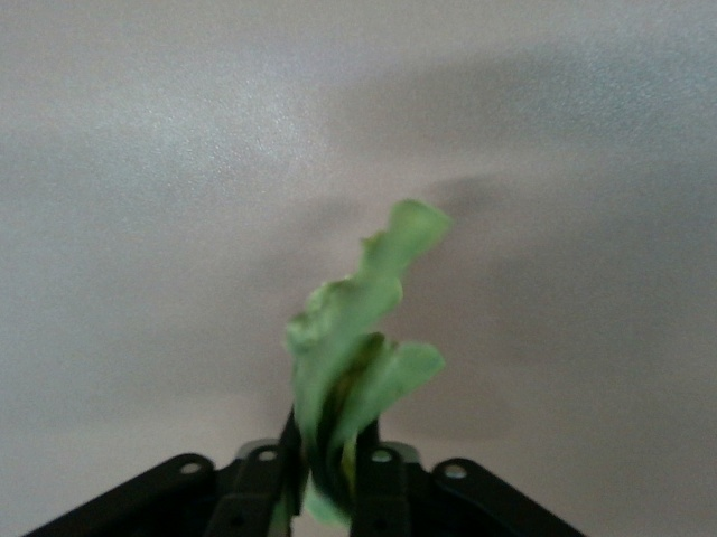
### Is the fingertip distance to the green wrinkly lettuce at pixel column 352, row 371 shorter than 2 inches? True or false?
true

